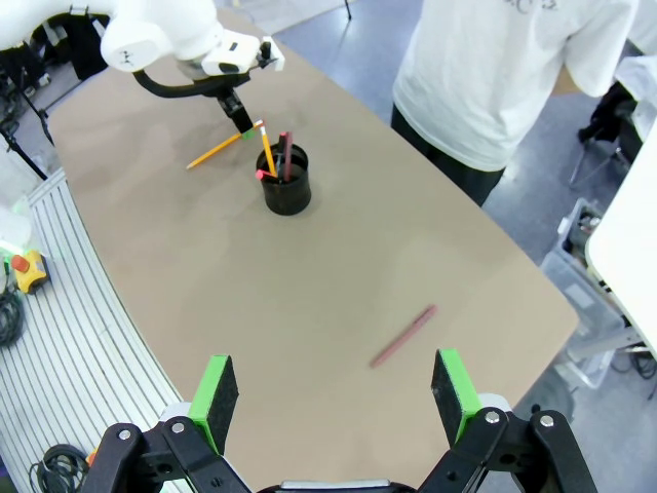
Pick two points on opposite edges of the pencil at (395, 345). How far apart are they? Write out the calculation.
Physical size ≈ 13.7 cm
Endpoints: (373, 367), (435, 306)
Size in pixels = sqrt((435 - 373)^2 + (367 - 306)^2) = 87 px
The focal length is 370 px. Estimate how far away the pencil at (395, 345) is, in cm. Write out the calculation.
Depth = focal length * physical size / size in pixels = 370 * 13.7 / 87 = 58.3 cm
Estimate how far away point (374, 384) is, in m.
0.538
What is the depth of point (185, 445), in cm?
8.8
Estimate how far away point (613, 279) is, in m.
0.589
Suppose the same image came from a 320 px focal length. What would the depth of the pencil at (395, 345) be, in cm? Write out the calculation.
Depth = focal length * physical size / size in pixels = 320 * 13.7 / 87 = 50.4 cm
